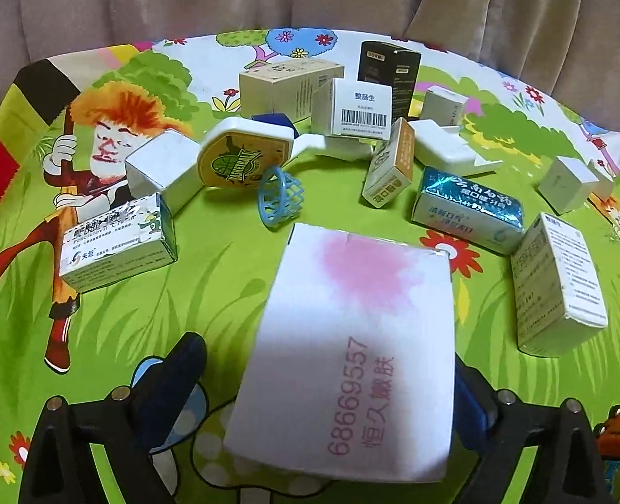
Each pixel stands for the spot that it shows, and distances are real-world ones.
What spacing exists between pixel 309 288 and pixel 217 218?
0.10 metres

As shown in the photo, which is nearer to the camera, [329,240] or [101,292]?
[329,240]

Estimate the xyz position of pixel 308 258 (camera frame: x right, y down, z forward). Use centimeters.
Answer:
(0.0, 0.2, 9.8)

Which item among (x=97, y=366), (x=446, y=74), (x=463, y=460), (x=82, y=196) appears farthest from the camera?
(x=446, y=74)

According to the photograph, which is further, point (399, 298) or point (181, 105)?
point (181, 105)

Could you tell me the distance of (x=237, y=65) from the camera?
294 millimetres

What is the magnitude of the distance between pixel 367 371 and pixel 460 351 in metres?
0.07

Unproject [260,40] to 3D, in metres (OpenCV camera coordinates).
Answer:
(-0.073, -0.305, 0.307)

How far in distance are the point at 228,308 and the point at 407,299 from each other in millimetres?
81

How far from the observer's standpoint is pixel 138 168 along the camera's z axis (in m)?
0.14

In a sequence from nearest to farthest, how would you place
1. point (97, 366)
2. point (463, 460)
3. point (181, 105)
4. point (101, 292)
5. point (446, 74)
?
point (463, 460) < point (97, 366) < point (101, 292) < point (181, 105) < point (446, 74)

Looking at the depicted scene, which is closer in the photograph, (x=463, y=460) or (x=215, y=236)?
(x=463, y=460)

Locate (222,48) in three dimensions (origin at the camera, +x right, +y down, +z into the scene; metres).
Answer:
(-0.125, -0.291, 0.299)

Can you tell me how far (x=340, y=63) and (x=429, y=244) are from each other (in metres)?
0.30

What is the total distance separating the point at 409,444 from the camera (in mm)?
60

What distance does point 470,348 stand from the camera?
11.0 centimetres

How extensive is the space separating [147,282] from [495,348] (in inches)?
7.34

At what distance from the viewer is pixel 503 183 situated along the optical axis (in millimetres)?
195

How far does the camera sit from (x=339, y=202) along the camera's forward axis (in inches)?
6.71

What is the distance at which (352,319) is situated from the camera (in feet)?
0.28

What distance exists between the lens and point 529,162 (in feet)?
0.75

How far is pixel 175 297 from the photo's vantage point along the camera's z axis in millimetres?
128

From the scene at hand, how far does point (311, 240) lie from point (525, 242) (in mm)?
128
